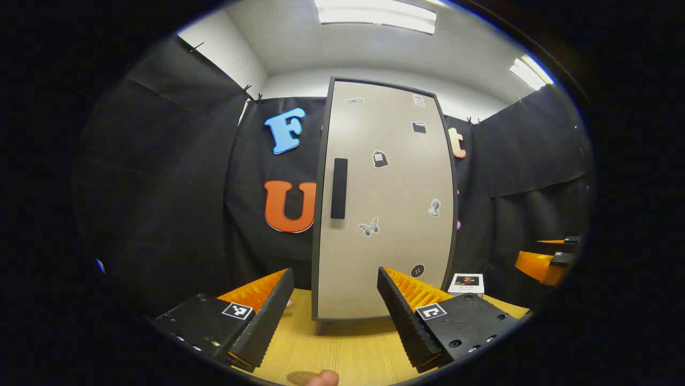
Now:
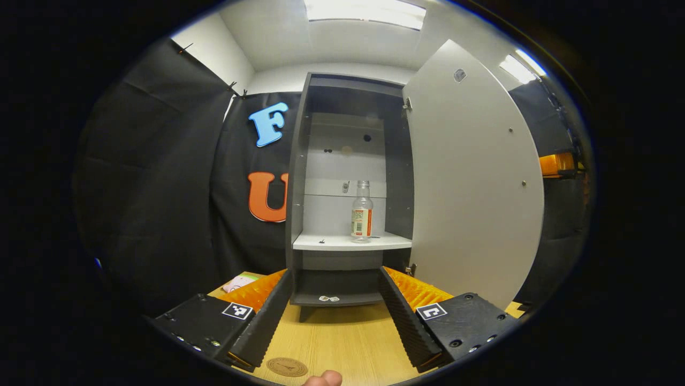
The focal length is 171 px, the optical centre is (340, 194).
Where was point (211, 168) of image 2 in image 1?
[224, 175]
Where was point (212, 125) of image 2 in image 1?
[226, 129]
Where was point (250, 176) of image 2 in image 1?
[266, 184]
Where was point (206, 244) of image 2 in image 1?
[219, 252]
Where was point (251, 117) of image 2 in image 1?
[267, 122]
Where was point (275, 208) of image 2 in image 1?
[293, 219]
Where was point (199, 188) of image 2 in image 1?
[212, 195]
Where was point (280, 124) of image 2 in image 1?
[298, 131]
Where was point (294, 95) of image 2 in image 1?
[312, 101]
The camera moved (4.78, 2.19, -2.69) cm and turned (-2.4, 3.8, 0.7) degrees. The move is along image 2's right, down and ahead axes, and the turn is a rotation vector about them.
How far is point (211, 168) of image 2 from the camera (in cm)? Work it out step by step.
In image 1: (224, 175)
Lens distortion: too large to triangulate
Estimated depth ≈ 74.2 cm
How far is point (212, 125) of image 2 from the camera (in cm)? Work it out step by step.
In image 1: (226, 129)
Lens distortion: too large to triangulate
Estimated depth ≈ 70.1 cm
